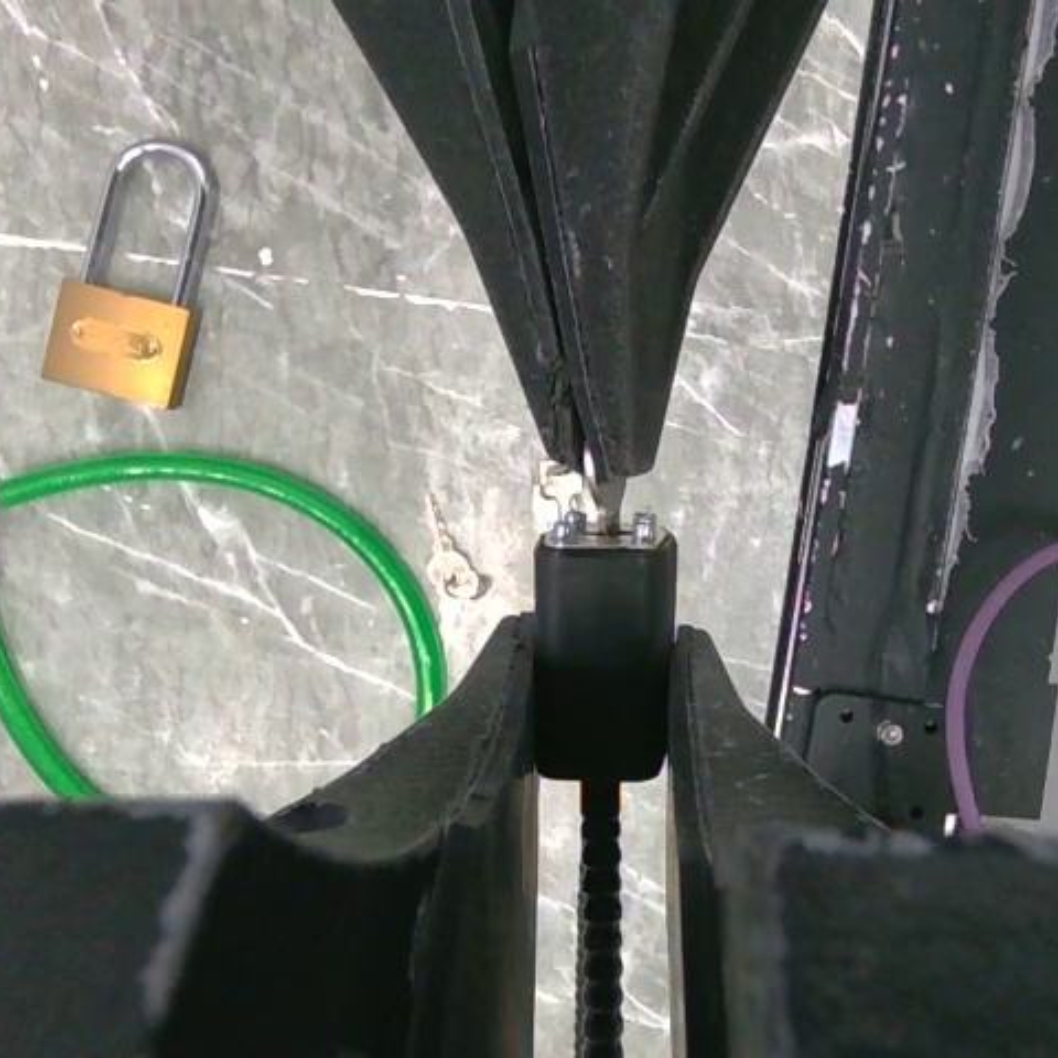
The photo places the small brass padlock at a depth of 41.1 centimetres.
In real life, the small brass padlock is about 11.6 centimetres long.
